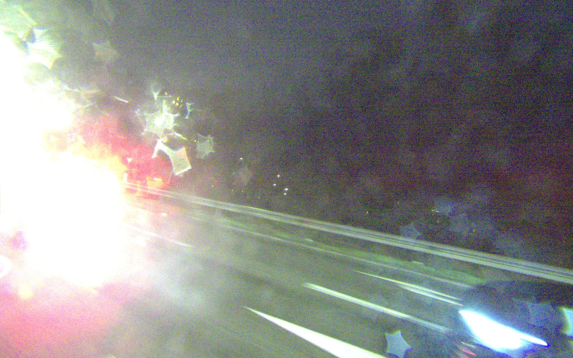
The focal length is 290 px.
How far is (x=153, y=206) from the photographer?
13.5 meters

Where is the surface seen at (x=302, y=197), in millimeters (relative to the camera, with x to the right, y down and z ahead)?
(758, 498, 15402)

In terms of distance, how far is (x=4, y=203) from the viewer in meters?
6.04

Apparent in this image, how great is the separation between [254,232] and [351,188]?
17.6ft

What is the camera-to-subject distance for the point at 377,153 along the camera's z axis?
48.0 ft

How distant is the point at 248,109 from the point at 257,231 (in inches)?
299

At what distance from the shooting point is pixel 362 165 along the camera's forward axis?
16915 mm

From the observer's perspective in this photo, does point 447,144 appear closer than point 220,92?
No

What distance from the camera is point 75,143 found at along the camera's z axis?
19.4 feet

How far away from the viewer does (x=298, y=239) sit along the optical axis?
9.57 meters

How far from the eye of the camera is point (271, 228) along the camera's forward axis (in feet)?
35.7

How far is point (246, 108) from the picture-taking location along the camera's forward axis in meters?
3.08

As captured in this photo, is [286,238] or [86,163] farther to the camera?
[286,238]

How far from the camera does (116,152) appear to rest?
33928 millimetres

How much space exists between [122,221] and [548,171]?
13002 mm

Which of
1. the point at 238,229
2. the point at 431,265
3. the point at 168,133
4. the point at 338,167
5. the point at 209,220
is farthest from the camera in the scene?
the point at 168,133

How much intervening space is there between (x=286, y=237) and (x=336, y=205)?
5.24 metres

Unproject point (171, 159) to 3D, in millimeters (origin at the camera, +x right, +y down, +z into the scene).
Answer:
(-11988, -2766, 30442)

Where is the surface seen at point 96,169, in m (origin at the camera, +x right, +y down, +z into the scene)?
(-4.04, -0.36, 6.22)

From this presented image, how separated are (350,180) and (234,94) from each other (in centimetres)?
1168

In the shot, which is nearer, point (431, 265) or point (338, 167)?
point (431, 265)

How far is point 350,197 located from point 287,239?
15.6 feet

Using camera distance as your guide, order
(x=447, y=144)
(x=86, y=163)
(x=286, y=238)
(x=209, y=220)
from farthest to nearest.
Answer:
(x=447, y=144) > (x=209, y=220) > (x=286, y=238) > (x=86, y=163)
